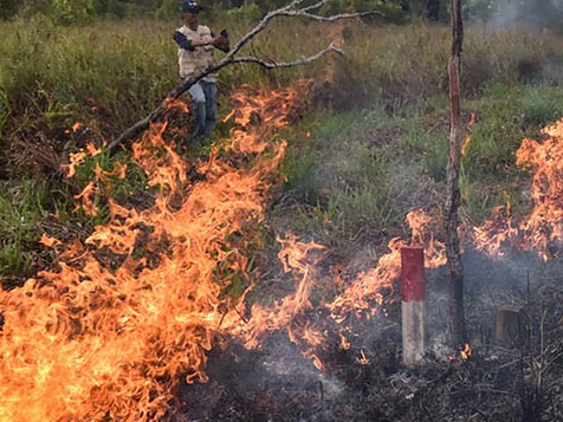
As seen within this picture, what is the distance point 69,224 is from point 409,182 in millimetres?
3244

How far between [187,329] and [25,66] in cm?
451

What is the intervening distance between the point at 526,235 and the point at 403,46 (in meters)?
6.68

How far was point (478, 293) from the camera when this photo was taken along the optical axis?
393 centimetres

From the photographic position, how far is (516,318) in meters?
3.31

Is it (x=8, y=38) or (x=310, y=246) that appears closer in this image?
(x=310, y=246)

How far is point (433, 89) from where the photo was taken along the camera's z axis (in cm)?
907

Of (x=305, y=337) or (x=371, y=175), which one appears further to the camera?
(x=371, y=175)

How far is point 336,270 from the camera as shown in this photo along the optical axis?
171 inches

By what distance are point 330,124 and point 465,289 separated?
12.4ft

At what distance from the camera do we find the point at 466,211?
4.89 meters

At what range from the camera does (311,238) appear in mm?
4705

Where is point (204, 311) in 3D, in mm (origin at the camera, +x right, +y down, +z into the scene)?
(-500, 660, 3664)

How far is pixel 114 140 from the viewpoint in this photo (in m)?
6.12

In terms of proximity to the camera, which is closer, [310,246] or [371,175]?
[310,246]

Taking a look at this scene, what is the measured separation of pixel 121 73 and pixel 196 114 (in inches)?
46.7

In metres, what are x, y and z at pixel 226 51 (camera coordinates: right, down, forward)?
(-0.66, -1.95, 6.74)

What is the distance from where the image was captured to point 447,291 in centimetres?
395

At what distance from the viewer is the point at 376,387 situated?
3.14 m

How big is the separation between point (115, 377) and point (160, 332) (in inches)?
16.3

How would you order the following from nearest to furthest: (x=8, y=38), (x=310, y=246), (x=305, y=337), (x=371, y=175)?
(x=305, y=337) → (x=310, y=246) → (x=371, y=175) → (x=8, y=38)

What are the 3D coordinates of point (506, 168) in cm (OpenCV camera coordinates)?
(250, -47, 581)

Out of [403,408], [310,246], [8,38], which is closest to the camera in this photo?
[403,408]
